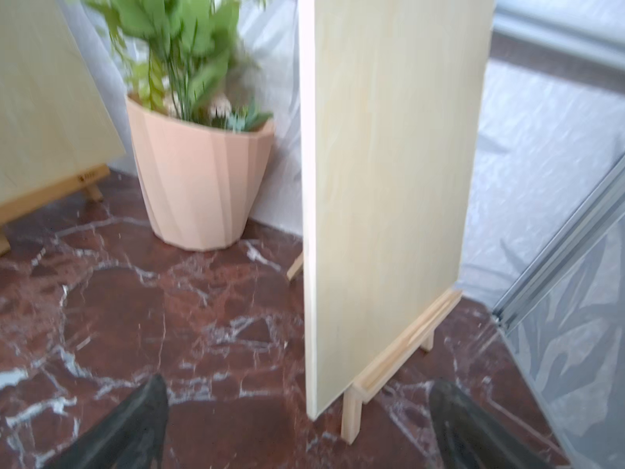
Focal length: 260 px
which farther the spot at pixel x=508, y=132 or the spot at pixel x=93, y=334:
the spot at pixel x=508, y=132
the spot at pixel x=71, y=54 camera depth:
387 millimetres
further back: the spot at pixel x=592, y=138 or the spot at pixel x=219, y=419:
the spot at pixel x=592, y=138
